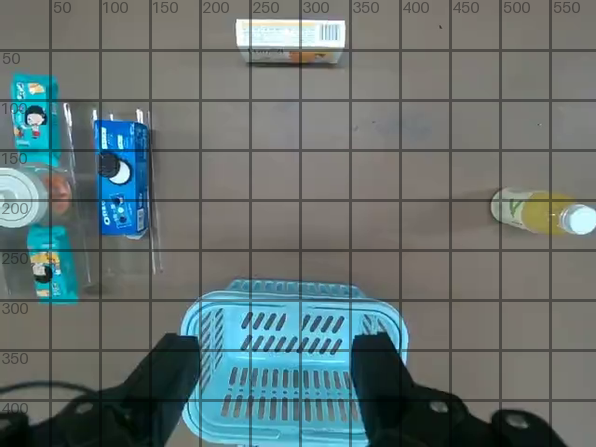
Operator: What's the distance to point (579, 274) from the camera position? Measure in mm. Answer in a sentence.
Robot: It's roughly 688 mm from the lens.
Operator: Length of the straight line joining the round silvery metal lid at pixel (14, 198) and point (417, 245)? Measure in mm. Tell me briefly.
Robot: 629 mm
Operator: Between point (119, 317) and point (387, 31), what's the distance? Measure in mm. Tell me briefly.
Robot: Best guess: 708 mm.
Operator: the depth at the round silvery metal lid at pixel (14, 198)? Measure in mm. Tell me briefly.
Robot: Estimated at 464 mm.
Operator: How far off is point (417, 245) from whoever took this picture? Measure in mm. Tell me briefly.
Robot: Roughly 671 mm.
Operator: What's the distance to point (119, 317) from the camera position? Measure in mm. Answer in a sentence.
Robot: It's 683 mm away.
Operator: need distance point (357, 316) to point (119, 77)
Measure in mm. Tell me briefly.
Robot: ~599 mm
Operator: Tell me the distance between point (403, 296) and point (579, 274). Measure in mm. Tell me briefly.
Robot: Somewhere around 343 mm.
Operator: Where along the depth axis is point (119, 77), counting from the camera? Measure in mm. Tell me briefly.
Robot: 608 mm or so.
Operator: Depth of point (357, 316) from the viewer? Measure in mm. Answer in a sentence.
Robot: The camera is 687 mm from point (357, 316).
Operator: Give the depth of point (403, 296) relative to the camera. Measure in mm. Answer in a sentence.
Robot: I'd estimate 689 mm.
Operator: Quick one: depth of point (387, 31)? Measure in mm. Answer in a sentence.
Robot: The camera is 604 mm from point (387, 31).
